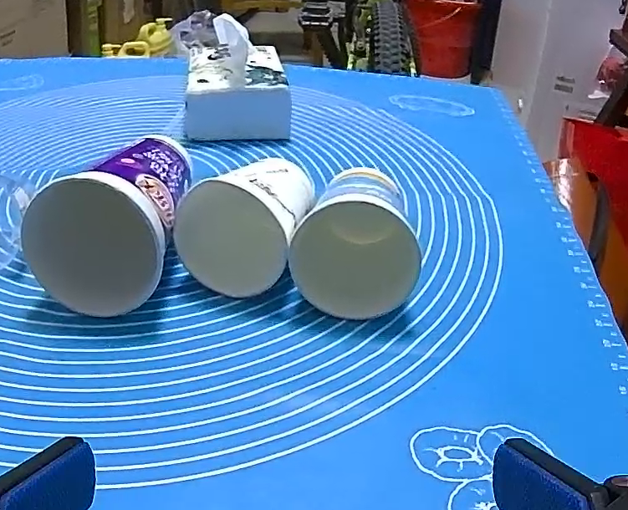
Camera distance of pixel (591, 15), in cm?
Roughly 130.6 centimeters

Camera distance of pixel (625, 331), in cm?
Roughly 70.5 centimeters

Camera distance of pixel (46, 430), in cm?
Roughly 25.4 centimeters

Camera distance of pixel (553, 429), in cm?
Roughly 27.6 centimeters

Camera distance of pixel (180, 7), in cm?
Roughly 209.3 centimeters

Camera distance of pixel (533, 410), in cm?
Roughly 28.5 centimeters

